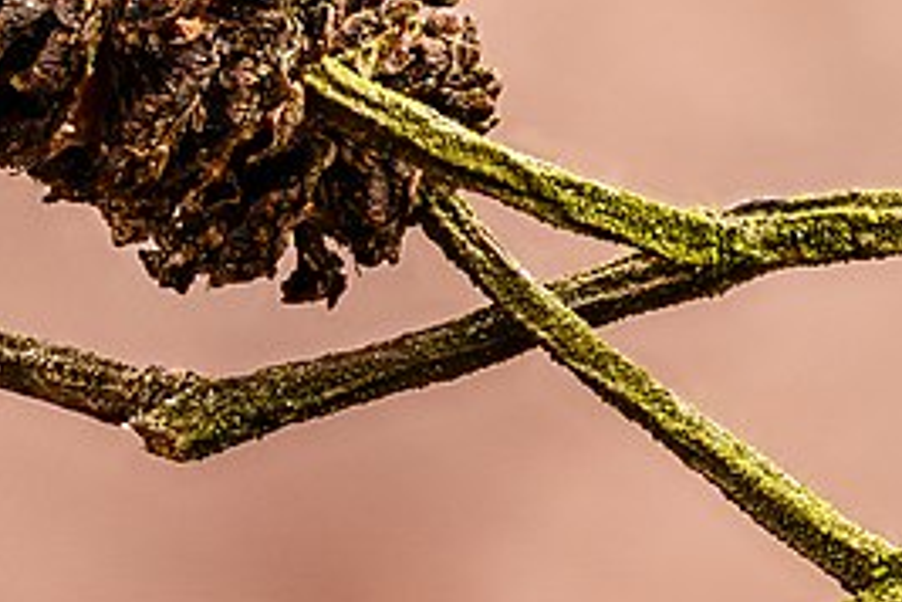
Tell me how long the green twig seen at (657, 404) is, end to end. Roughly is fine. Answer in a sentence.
Measured along its longest side, the green twig seen at (657, 404) is about 12 millimeters.
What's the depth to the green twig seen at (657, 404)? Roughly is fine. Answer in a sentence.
Along the camera's viewing axis, the green twig seen at (657, 404) is 127 millimeters out.
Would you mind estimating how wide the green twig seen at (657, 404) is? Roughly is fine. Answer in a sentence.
The green twig seen at (657, 404) is roughly 1 millimeter across.
